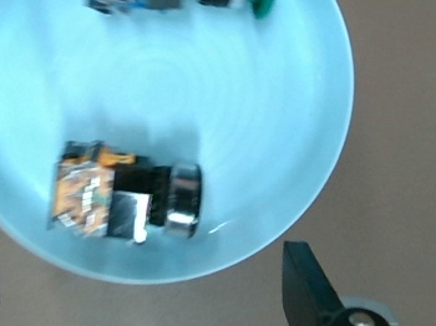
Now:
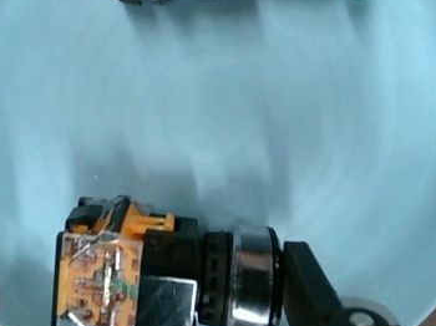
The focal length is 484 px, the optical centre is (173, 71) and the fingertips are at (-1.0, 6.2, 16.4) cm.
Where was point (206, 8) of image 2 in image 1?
[156, 16]
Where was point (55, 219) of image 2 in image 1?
[51, 154]
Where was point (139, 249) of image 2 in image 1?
[111, 175]
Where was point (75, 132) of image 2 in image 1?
[63, 95]
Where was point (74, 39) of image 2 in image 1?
[63, 32]
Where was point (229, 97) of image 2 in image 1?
[170, 77]
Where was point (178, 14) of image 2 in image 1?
[137, 19]
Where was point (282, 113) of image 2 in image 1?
[206, 89]
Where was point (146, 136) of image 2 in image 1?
[112, 100]
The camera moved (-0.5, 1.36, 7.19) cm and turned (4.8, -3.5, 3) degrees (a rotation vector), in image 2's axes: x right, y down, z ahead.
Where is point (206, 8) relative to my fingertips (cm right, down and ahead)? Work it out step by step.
Same point in image 1: (156, 16)
Lens distortion: small
Without the rotation = (156, 16) rotated by (-4.8, 3.5, -3) degrees = (184, 57)
Disparity in y = 57 - 8 = 49 px
Pixels from centre = 57 - 71 = -14 px
Depth = (focal length × move down - pixels from centre × move ahead) / disparity = (484 × 1.36 - (-14) × 7.19) / 49 = (658.24 - (-100.66)) / 49 = 758.9 / 49 = 15.5 cm
Right of the camera = (x - centre x) × depth / focal length = (206 - 173) × 15.5 / 484 = 1.1 cm
Down from the camera = (y - centre y) × depth / focal length = (8 - 71) × 15.5 / 484 = -2.0 cm
Offset = (right, down, depth) - fingertips = (1.1, -2.0, 15.5) - (-1.0, 6.2, 16.4) = (2.1, -8.2, -0.9) cm
Is that point where the fingertips would close? no
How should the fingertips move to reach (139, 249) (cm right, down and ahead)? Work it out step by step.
Same point in image 1: (111, 175)
Lens distortion: small
Without the rotation = (111, 175) rotated by (-4.8, 3.5, -3) degrees = (146, 220)
Disparity in y = 220 - 249 = -29 px
Pixels from centre = 220 - 71 = 149 px
Depth = (focal length × move down - pixels from centre × move ahead) / disparity = (484 × 1.36 - 149 × 7.19) / (-29) = (658.24 - 1071.31) / (-29) = -413.07 / (-29) = 14.2 cm
Right of the camera = (x - centre x) × depth / focal length = (139 - 173) × 14.2 / 484 = -1.0 cm
Down from the camera = (y - centre y) × depth / focal length = (249 - 71) × 14.2 / 484 = 5.2 cm
Offset = (right, down, depth) - fingertips = (-1.0, 5.2, 14.2) - (-1.0, 6.2, 16.4) = (0.0, -1.0, -2.2) cm
Is that point where the fingertips would close? maybe
